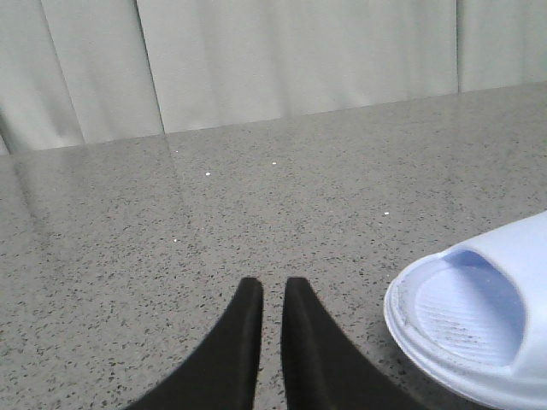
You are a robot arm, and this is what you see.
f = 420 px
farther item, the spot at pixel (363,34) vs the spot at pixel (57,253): the spot at pixel (363,34)
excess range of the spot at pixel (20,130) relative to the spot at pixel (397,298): 43.1 centimeters
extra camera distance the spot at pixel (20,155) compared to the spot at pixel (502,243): 42.0 centimeters
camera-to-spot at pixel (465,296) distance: 20.4 centimeters
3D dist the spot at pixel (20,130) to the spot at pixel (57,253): 38.2 centimeters
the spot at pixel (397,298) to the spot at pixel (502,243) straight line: 5.5 centimeters
